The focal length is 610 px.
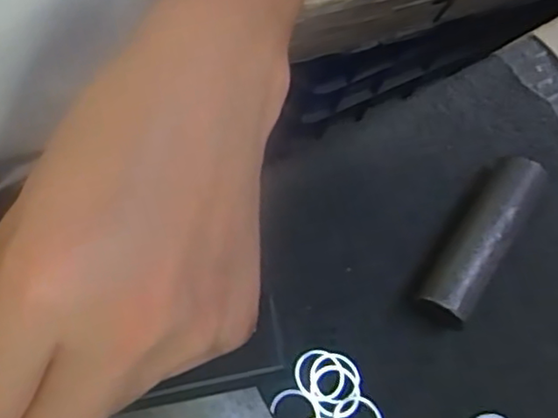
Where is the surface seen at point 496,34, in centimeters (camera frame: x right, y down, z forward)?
(24.3, -20.6, 76.5)

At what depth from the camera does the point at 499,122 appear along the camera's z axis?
0.373 meters

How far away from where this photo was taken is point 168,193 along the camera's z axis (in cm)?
17.1

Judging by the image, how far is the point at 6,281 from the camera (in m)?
0.148

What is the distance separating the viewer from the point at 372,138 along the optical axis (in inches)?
13.79

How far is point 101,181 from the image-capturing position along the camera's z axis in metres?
0.161

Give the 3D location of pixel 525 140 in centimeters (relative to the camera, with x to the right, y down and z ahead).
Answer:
(13.1, -3.9, 37.1)

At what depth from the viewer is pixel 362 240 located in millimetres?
329

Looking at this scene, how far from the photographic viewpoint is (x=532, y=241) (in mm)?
353

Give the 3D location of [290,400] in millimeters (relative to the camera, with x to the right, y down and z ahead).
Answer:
(2, 91, 303)

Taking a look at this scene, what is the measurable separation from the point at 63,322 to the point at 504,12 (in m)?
0.727

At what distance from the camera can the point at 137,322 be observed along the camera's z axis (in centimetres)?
15.7

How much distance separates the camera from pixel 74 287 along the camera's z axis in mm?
150

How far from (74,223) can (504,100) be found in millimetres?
295
